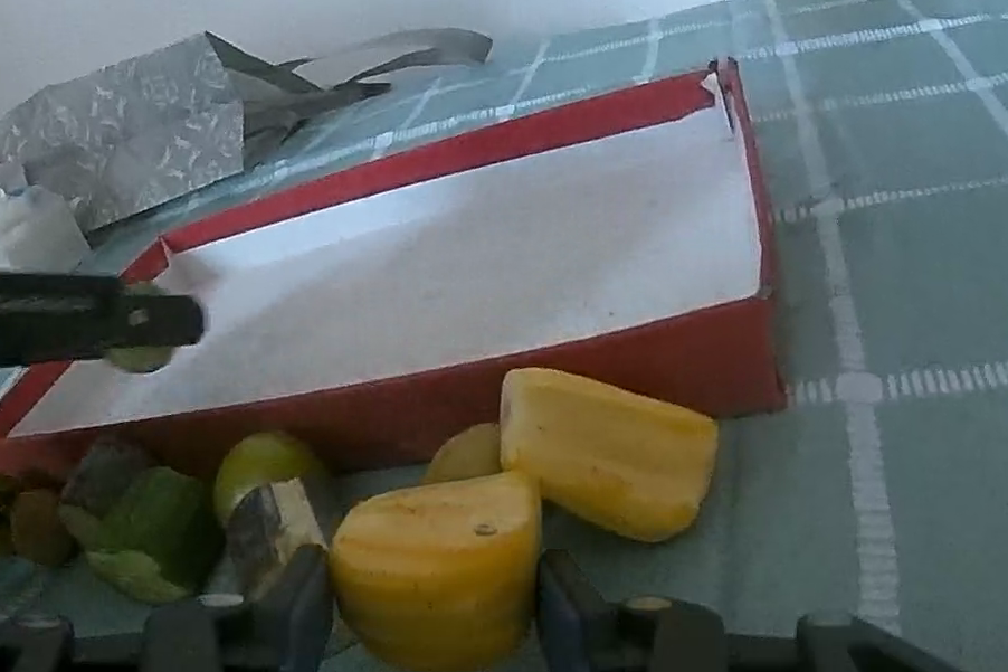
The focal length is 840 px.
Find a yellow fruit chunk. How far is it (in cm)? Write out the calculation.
Pixel: (615, 457)
Opposite edges: (501, 425), (707, 488)
Span in pixels = √((707 − 501)² + (488 − 425)²) = 215 px
Real span ≈ 4.8 cm
Depth = focal length × real span ÷ span in pixels = 840 × 4.8 ÷ 215 = 18.8 cm
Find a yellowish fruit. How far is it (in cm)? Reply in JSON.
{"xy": [472, 453], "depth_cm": 20.6}
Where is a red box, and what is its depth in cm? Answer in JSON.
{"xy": [597, 236], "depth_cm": 32.0}
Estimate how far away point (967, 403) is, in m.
0.178
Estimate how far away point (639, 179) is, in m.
0.347
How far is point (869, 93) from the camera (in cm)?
34.7
